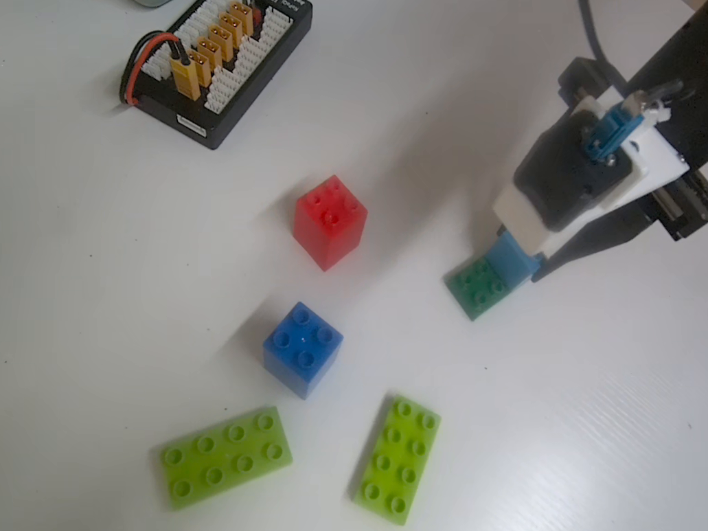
> I'd like to know the distance between the lime brick near (229, 455) and the blue square brick near (301, 346).
about 66mm
> What's the minimum gripper opening that fits around the lime brick near (229, 455)?
about 32mm
> What is the distance between the camera and the lime brick near (229, 455)?
about 243mm
